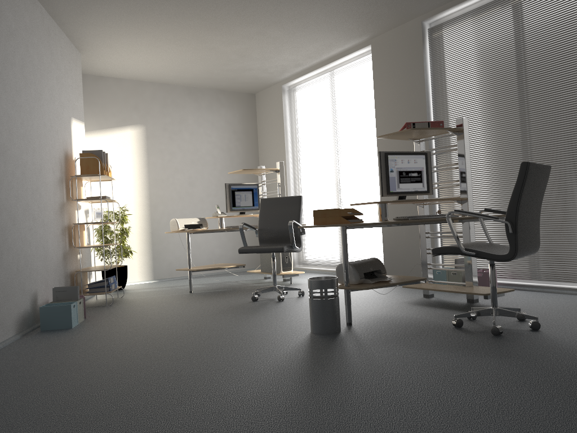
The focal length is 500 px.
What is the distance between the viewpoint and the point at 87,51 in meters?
6.12

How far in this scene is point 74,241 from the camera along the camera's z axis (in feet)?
17.9

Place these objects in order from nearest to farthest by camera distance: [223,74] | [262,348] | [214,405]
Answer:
[214,405]
[262,348]
[223,74]

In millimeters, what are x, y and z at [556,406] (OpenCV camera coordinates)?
(1036, 731, 1927)

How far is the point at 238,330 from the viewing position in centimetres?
366

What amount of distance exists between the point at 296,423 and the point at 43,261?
3430mm

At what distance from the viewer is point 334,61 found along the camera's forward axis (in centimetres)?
684

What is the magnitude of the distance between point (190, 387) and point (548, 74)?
4124 mm

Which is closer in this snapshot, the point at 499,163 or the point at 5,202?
the point at 5,202

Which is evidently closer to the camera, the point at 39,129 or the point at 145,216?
the point at 39,129

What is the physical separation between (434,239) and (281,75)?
357 cm

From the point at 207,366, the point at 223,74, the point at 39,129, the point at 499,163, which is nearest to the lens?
the point at 207,366

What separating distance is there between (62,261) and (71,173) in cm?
103

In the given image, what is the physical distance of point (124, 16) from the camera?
17.0ft

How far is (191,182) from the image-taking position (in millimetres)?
7813

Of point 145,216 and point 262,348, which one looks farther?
point 145,216

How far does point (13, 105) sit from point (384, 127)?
3.99m

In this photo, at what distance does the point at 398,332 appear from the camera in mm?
3284

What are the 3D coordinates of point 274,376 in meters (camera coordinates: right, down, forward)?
(-0.07, 0.80, 2.50)

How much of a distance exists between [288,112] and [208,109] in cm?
129

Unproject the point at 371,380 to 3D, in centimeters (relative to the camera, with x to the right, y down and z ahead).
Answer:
(39, 77, 236)

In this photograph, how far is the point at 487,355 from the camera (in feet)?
8.72

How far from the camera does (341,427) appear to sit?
1847 mm
